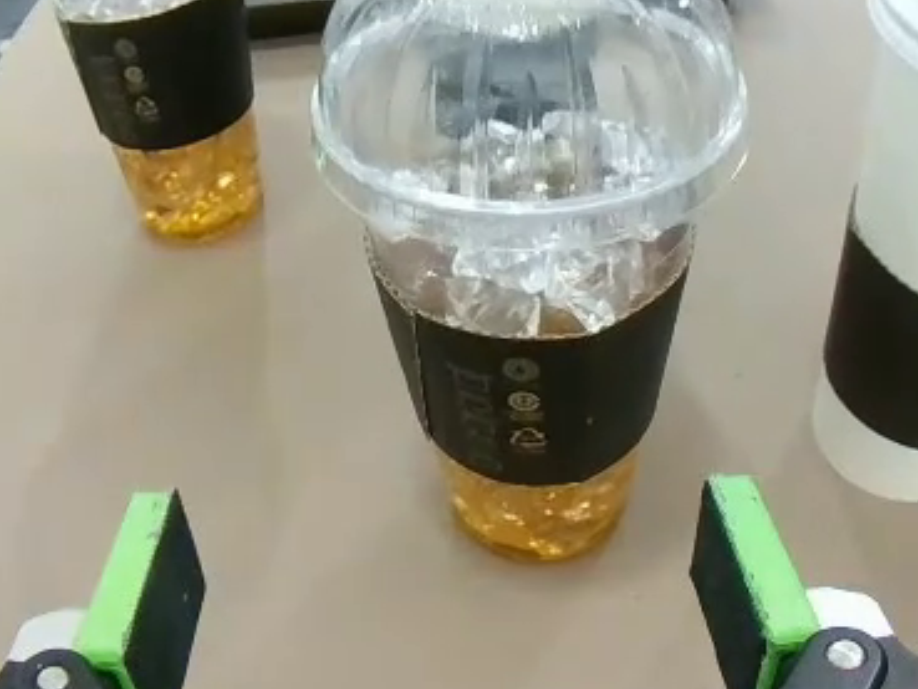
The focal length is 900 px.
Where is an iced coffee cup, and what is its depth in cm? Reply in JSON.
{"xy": [531, 90], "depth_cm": 15.5}
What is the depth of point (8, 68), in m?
0.494
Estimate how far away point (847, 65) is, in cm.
48.4
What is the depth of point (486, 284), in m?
0.171
